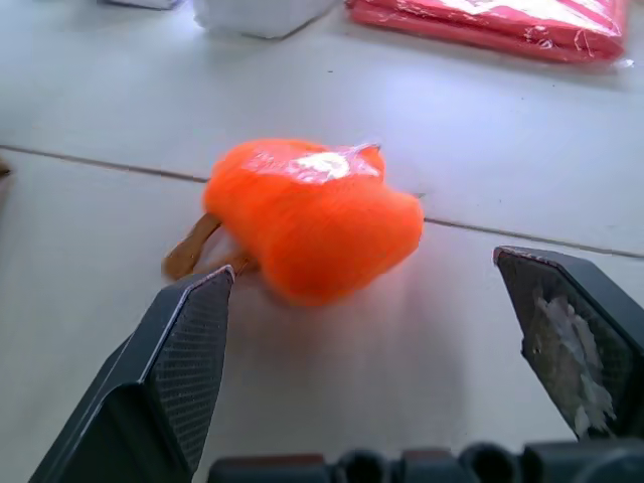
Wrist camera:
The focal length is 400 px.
At what distance from the camera does the spot at pixel column 342, row 413 appear?
(1) 11.9 cm
(2) 35.0 cm
(3) 60.1 cm
(4) 20.4 cm
1
Need to know the nearer one: the spot at pixel column 385, row 261 or the spot at pixel column 541, row 283.
(1) the spot at pixel column 385, row 261
(2) the spot at pixel column 541, row 283
2
i need the depth for the spot at pixel column 399, row 208
(1) 13.4 cm
(2) 27.7 cm
1
Which object lies further away from the lens, the spot at pixel column 414, row 60 or the spot at pixel column 190, row 217?
(1) the spot at pixel column 190, row 217
(2) the spot at pixel column 414, row 60
2
